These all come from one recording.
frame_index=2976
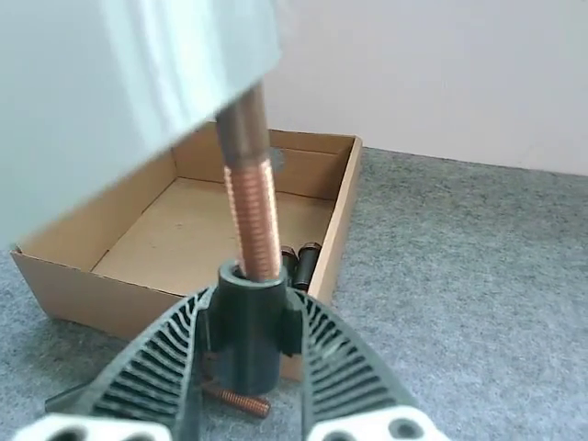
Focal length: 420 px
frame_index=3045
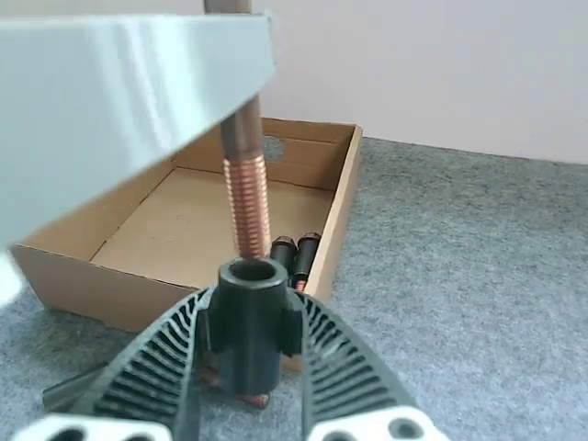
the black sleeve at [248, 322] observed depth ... 0.109 metres
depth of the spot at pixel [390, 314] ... 0.269 metres
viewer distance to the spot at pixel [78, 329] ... 0.277 metres
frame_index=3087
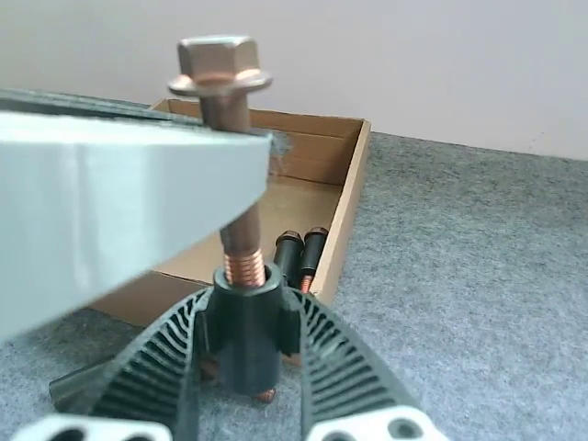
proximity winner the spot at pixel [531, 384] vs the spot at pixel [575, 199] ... The spot at pixel [531, 384]
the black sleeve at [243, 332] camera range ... 0.114 metres
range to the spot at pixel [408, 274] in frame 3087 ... 0.292 metres
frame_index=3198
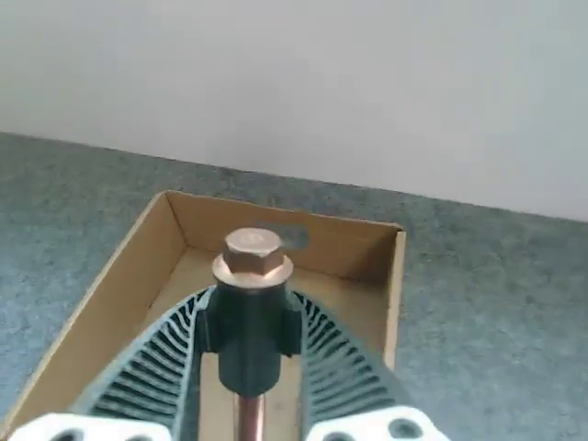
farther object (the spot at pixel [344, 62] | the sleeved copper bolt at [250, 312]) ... The spot at pixel [344, 62]
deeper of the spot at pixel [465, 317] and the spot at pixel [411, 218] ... The spot at pixel [411, 218]
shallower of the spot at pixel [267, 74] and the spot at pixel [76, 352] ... The spot at pixel [76, 352]
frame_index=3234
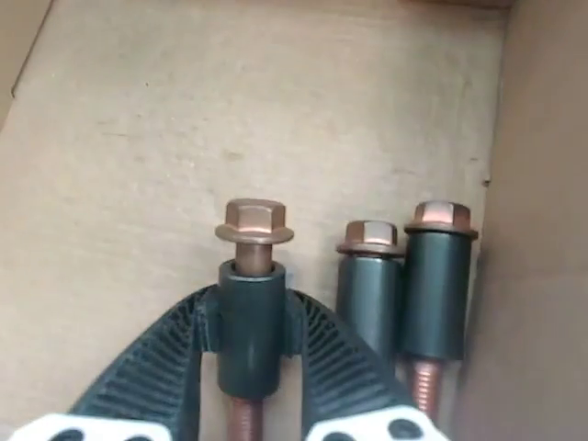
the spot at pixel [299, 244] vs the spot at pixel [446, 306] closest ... The spot at pixel [446, 306]
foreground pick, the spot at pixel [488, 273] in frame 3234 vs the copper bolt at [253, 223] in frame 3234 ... The copper bolt at [253, 223] in frame 3234
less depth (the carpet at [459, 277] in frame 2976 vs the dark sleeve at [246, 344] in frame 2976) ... The dark sleeve
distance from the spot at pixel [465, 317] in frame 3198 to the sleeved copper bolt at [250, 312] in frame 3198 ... 0.247 metres
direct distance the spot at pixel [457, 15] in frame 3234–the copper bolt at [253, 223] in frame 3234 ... 0.121 metres
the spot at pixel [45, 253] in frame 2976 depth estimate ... 0.277 metres
